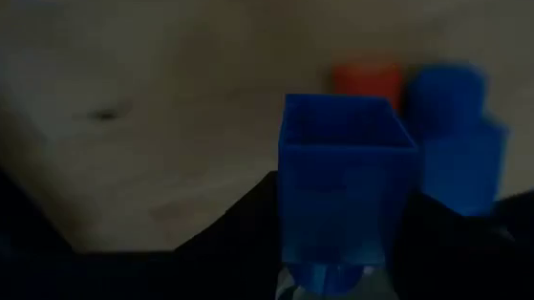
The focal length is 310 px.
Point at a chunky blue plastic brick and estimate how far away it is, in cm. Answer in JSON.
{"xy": [349, 172], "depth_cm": 7.3}
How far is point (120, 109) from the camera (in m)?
0.133
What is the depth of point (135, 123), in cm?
13.7
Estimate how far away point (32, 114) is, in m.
0.131
